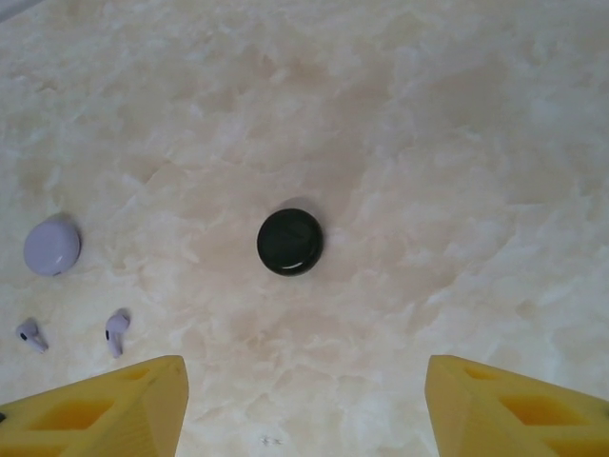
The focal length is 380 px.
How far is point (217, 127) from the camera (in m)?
0.32
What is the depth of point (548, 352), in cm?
22.8
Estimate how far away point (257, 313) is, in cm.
27.9
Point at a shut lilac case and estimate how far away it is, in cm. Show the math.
Position in the image: (51, 246)
Opposite edges: (25, 260), (80, 233)
Size in pixels = √((80 - 25)² + (260 - 233)²) = 61 px
Physical size ≈ 5.0 cm
Distance from the camera = focal length × physical size / size in pixels = 380 × 5.0 / 61 = 31.1 cm
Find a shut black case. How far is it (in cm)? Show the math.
Position in the image: (289, 242)
Opposite edges: (257, 242), (324, 242)
Size in pixels = 324 - 257 = 67 px
Physical size ≈ 4.9 cm
Distance from the camera = focal length × physical size / size in pixels = 380 × 4.9 / 67 = 27.8 cm
